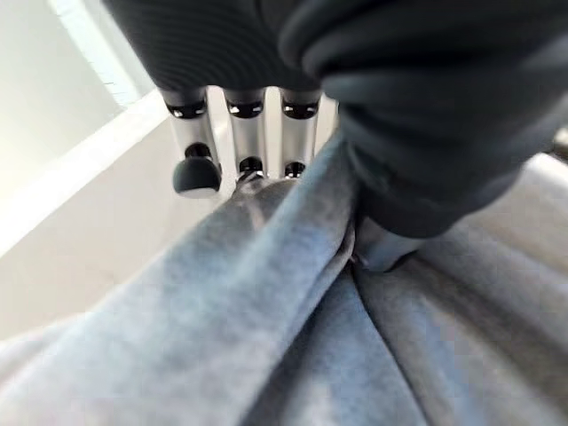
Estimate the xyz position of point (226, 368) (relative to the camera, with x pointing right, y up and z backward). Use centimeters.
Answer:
(-1.5, -3.4, -6.8)

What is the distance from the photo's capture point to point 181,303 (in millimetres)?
72

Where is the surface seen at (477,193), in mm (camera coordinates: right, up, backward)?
(44, 8, -65)

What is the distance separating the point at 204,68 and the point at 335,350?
8.7cm

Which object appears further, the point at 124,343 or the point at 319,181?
the point at 319,181

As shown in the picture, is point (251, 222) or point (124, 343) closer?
point (124, 343)

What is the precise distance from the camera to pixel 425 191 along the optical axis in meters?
0.066

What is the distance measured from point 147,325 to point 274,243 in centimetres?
3.8

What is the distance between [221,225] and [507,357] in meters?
0.091

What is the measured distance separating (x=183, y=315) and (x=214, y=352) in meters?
0.012

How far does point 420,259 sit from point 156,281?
0.271 ft

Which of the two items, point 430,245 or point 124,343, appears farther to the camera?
point 430,245

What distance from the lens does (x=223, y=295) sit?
0.246 feet

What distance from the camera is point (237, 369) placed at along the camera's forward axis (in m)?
0.068

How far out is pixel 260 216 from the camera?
0.297ft

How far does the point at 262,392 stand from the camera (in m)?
0.070

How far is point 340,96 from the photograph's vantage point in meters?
0.062

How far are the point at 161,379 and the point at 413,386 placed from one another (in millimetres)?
63

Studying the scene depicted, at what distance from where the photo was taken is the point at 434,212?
0.073m

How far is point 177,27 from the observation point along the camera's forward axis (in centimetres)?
6.3

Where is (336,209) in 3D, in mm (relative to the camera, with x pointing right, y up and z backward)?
(15, 6, -87)
